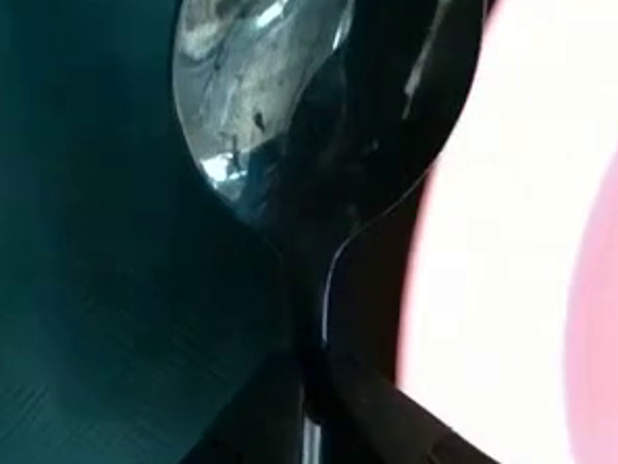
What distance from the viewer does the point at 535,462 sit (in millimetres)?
124

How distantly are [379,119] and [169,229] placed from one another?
0.042m

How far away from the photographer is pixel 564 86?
0.373 ft

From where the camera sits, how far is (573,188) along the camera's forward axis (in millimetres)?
122

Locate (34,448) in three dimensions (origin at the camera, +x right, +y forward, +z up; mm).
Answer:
(-50, 117, -39)

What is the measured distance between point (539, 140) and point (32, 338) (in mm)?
92

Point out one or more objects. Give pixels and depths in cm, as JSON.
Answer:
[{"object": "spoon", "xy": [286, 42], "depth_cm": 9.9}]

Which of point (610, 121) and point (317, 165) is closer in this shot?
point (317, 165)

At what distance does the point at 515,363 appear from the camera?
11.9cm

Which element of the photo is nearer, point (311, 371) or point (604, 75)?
point (311, 371)

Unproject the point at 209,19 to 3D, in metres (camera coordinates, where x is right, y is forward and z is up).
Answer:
(-0.014, 0.097, 0.030)

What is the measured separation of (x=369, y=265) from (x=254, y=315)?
0.023 metres

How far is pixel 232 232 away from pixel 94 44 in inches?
1.55

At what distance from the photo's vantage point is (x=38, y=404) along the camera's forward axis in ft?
0.382

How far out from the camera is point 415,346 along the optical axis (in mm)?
107

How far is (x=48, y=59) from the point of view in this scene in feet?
0.362

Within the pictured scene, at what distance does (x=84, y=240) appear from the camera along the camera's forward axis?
0.376 ft
